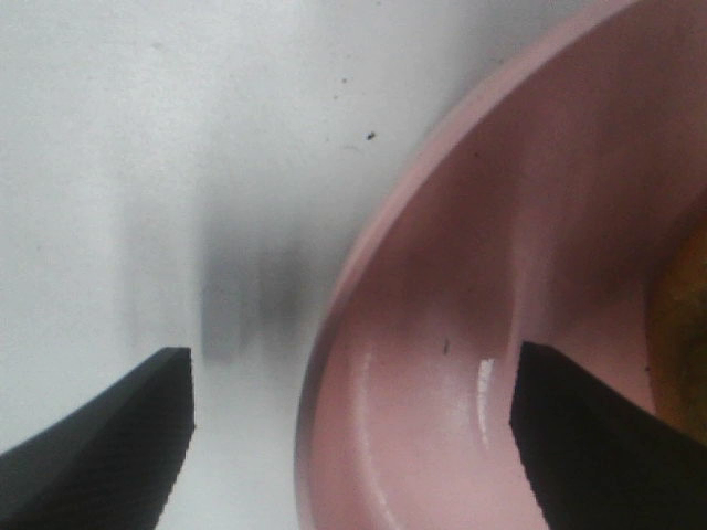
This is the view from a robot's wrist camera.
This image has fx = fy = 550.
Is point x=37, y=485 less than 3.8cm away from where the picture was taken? No
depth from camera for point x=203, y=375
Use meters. Approx. 0.139m
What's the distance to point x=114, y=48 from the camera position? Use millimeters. Approx. 115mm
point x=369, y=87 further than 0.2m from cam No
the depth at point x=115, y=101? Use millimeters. Approx. 118mm
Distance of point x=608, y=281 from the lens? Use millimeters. Approx. 127mm
